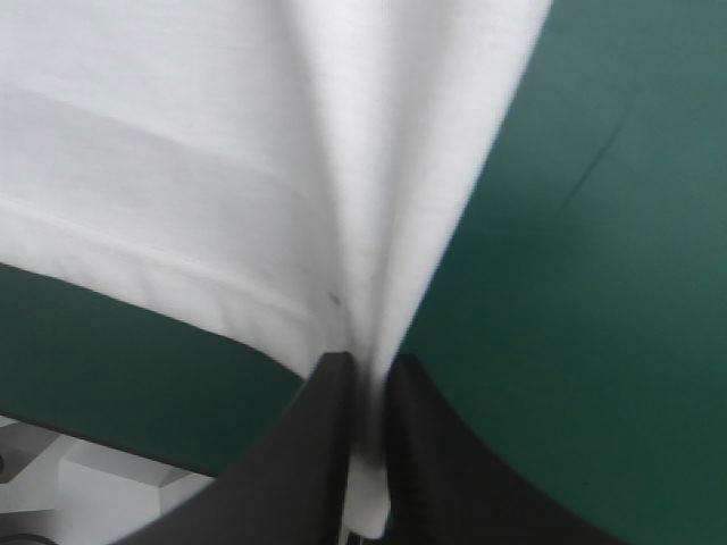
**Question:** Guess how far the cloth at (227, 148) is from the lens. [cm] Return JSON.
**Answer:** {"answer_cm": 15.9}

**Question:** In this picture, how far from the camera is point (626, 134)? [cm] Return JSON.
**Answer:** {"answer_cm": 14.6}

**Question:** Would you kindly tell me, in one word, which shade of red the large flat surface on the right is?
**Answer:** Green

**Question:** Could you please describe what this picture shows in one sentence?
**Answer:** A dark gripper at the bottom of the view is pinching a piece of white cloth above a dark green surface.

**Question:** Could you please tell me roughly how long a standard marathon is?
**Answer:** A standard marathon is about 42 kilometres long.

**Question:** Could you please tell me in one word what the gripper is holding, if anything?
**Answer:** Cloth

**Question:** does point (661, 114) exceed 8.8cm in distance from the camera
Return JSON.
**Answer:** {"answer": true}

